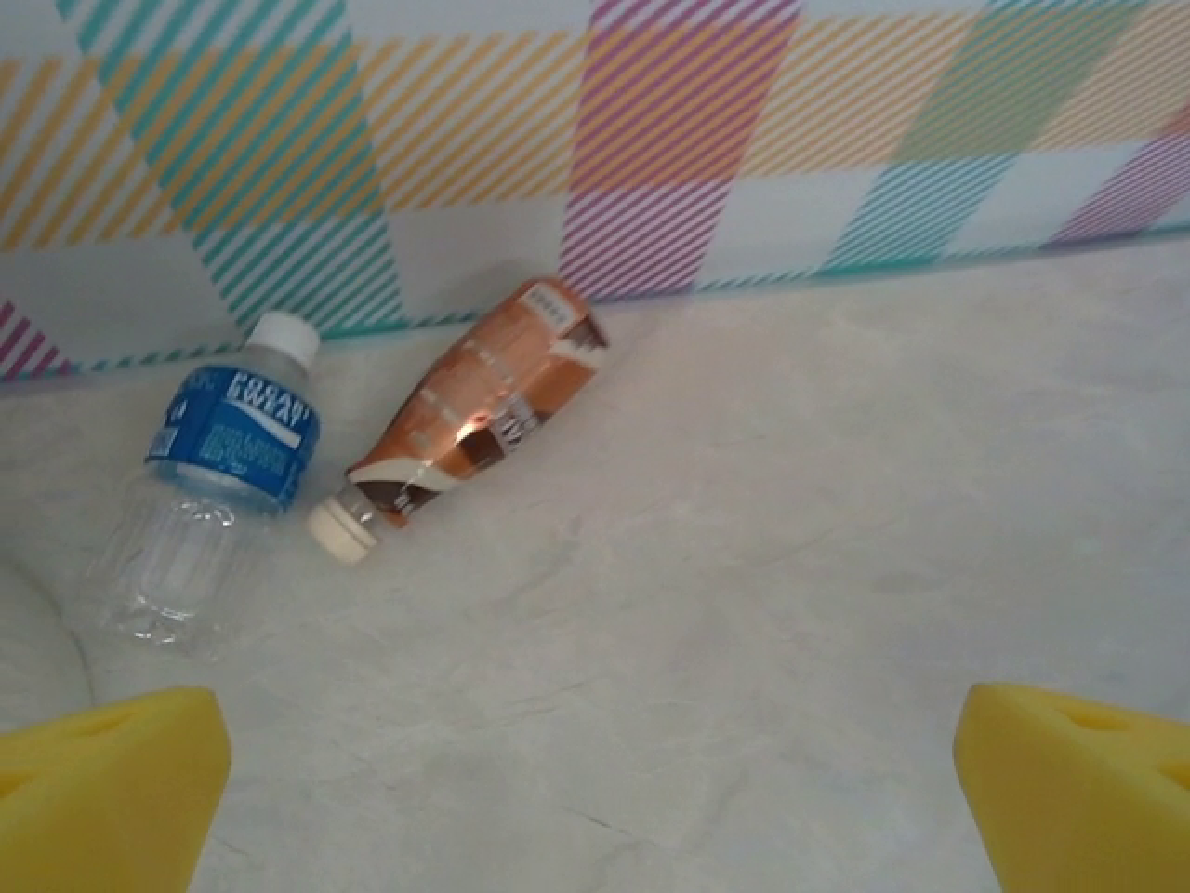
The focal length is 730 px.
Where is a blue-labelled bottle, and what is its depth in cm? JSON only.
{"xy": [171, 575], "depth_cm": 29.2}
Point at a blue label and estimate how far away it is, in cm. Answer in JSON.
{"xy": [242, 426], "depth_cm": 30.8}
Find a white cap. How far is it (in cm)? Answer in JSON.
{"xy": [287, 333], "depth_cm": 34.5}
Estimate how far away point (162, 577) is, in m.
0.29
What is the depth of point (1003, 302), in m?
0.46
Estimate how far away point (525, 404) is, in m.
0.34
